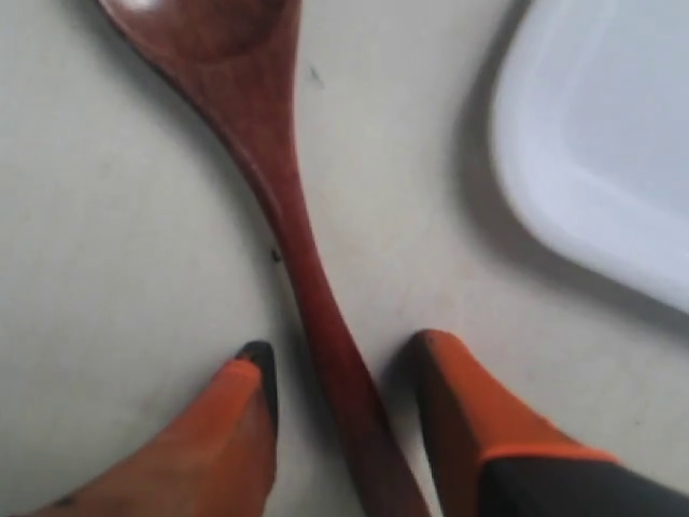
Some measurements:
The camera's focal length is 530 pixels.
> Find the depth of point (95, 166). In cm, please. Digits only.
11.0
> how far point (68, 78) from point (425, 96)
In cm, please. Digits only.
7.2
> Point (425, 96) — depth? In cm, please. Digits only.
11.3
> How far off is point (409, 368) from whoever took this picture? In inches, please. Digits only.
5.0
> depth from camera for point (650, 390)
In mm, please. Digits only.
136
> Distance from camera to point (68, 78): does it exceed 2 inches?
Yep.
